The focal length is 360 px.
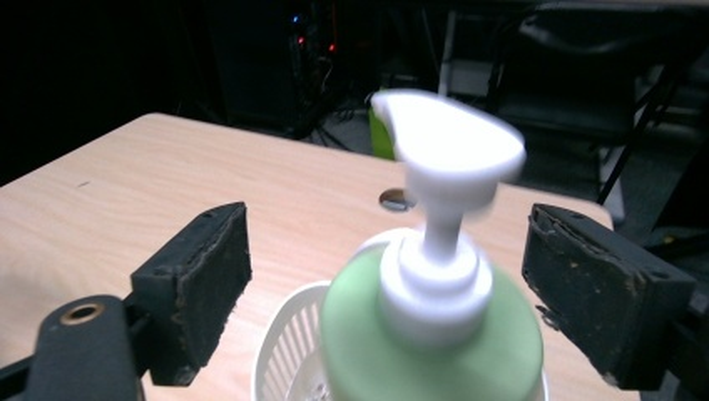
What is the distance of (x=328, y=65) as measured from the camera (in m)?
2.106

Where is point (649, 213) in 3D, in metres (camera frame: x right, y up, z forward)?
(1.114, -0.049, 1.358)

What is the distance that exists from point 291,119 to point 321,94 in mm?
324

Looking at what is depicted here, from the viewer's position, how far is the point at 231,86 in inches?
71.51

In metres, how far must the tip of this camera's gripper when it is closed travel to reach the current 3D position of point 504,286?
0.058

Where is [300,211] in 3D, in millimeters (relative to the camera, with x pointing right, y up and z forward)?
(-69, -15, 470)

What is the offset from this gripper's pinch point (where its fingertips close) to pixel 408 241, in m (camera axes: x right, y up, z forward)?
(0.009, -0.006, 0.002)

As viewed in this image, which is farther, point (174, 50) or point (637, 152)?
point (637, 152)

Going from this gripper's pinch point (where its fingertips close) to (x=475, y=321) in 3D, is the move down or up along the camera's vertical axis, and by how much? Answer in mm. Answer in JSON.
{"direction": "down", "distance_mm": 30}

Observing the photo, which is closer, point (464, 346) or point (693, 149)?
point (464, 346)

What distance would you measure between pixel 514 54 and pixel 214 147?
95.3 centimetres

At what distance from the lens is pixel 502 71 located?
121.4 cm

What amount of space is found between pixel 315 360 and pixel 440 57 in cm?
197.4

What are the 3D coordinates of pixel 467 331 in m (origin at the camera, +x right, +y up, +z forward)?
(0.034, -0.040, 0.110)

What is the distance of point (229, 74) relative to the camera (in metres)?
1.777

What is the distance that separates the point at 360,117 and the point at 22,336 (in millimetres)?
1854

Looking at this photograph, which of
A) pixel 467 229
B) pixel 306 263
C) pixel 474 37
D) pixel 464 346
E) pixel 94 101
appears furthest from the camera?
pixel 474 37

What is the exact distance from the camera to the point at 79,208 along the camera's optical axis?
1.615 feet

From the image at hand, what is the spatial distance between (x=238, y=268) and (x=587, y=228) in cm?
8.0

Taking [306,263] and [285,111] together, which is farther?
[285,111]

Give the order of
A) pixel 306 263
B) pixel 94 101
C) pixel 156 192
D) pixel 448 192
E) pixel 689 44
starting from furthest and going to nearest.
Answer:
pixel 94 101 → pixel 689 44 → pixel 156 192 → pixel 306 263 → pixel 448 192

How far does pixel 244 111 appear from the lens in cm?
189.1

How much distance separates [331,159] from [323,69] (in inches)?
66.07

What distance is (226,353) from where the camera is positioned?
31.9 centimetres

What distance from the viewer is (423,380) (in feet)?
0.362

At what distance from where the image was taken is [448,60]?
1577 mm

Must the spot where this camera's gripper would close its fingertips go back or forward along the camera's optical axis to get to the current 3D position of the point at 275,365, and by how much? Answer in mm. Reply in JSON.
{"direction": "forward", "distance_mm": 123}
